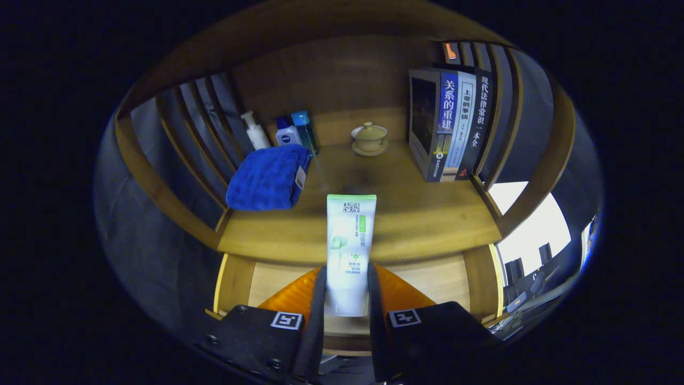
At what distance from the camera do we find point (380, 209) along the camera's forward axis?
368mm

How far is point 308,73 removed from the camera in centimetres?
36.3

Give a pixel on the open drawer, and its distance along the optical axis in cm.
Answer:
(427, 278), 34.4 cm

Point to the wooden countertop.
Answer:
(417, 214)

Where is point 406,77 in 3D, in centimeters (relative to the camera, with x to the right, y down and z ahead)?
(16.8, -39.7, 35.7)

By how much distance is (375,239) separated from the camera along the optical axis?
12.61 inches

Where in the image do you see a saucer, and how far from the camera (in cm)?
(369,151), 49.0 cm

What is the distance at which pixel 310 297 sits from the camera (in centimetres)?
9.7

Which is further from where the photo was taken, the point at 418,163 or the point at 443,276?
the point at 418,163

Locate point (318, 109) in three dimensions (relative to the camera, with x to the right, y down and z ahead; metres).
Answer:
(-0.090, -0.321, 0.474)

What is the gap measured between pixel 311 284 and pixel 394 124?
0.555m

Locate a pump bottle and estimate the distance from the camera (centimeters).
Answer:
[255, 131], 45.9 centimeters

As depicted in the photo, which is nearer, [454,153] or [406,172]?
[454,153]

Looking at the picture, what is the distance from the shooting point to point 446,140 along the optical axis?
0.300m

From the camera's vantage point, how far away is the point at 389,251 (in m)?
0.299

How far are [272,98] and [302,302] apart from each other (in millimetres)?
597

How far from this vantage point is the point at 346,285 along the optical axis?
129 millimetres

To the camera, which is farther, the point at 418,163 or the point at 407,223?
the point at 418,163

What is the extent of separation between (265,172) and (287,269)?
293 millimetres

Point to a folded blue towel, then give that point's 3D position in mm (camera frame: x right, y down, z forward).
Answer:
[267,179], at (-191, -55, 391)

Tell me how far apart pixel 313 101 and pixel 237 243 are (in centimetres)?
49.9

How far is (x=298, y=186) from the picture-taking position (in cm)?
42.7
